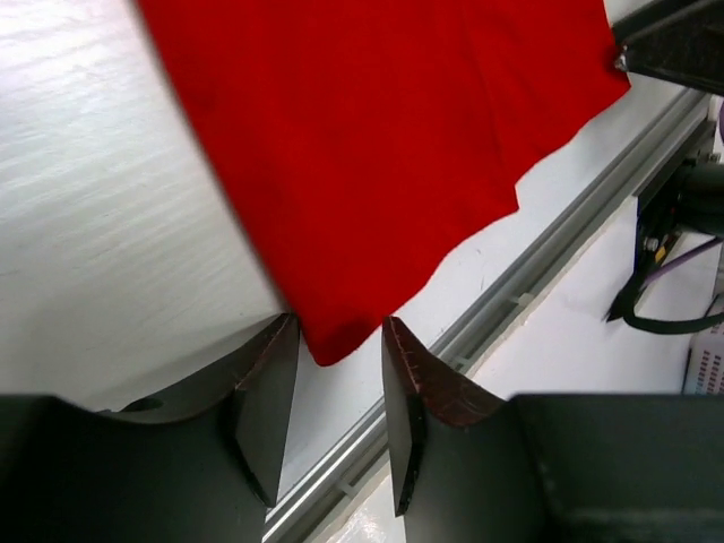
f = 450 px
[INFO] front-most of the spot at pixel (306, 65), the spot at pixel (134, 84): spot at pixel (134, 84)
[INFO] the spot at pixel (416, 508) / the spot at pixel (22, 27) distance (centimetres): 11.5
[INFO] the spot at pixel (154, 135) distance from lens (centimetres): 10.8
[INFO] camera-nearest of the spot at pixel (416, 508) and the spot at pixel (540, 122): spot at pixel (416, 508)
